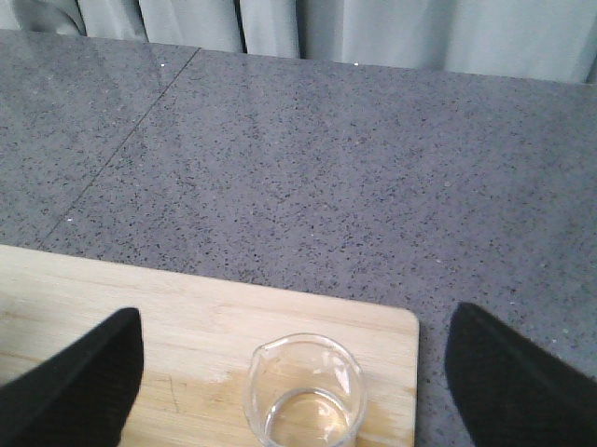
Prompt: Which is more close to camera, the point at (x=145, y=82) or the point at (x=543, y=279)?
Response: point at (x=543, y=279)

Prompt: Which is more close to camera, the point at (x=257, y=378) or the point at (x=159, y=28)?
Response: point at (x=257, y=378)

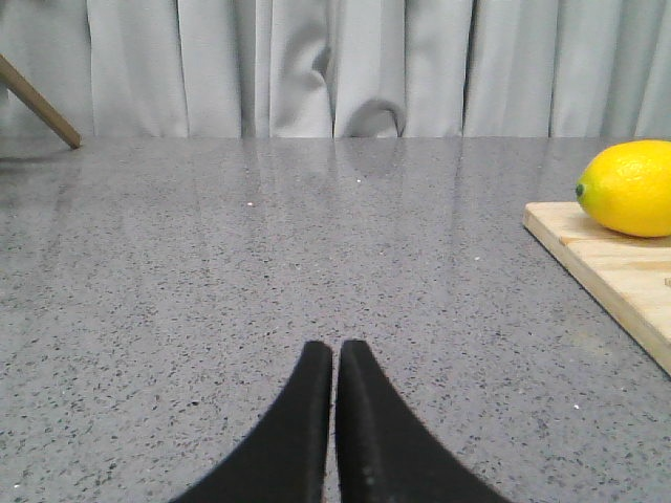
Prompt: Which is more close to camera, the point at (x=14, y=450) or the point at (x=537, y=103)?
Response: point at (x=14, y=450)

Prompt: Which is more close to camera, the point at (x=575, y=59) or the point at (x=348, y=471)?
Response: point at (x=348, y=471)

